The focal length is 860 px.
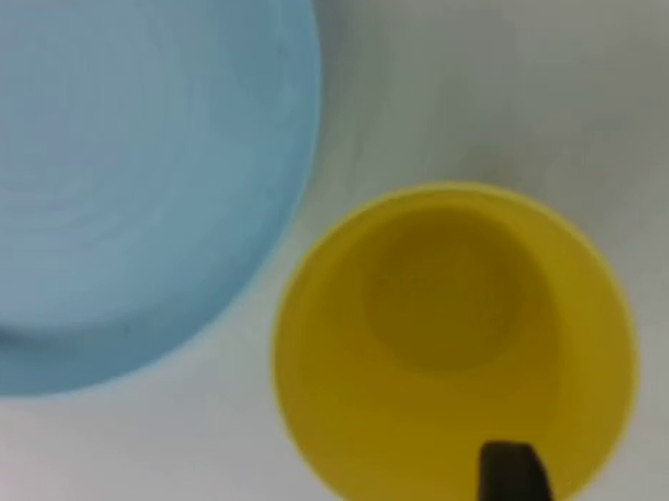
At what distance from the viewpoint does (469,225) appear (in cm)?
27.1

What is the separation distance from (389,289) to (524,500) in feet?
0.601

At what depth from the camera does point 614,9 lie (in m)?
0.265

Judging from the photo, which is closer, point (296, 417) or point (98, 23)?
point (296, 417)

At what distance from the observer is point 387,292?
27.7 cm

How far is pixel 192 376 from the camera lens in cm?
29.5

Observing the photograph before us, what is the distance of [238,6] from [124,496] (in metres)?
0.172

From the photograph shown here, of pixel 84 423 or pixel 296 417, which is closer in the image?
pixel 296 417

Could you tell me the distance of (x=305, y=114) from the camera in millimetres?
269

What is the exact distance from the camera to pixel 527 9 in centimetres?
26.8

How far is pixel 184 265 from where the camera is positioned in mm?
285

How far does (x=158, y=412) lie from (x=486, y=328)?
0.116 m

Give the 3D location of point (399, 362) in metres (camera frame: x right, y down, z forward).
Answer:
(0.021, 0.036, 0.278)

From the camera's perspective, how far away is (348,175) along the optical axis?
27.9cm

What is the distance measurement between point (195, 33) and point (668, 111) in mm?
150

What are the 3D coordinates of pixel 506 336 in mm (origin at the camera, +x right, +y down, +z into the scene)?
(55, 28, 274)

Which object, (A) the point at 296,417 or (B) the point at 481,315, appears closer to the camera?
(A) the point at 296,417

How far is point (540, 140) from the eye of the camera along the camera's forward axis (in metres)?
0.272

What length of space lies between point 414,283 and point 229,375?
71mm

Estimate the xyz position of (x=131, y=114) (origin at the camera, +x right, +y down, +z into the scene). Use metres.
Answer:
(-0.066, -0.044, 0.282)

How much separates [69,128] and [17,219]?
0.117 feet
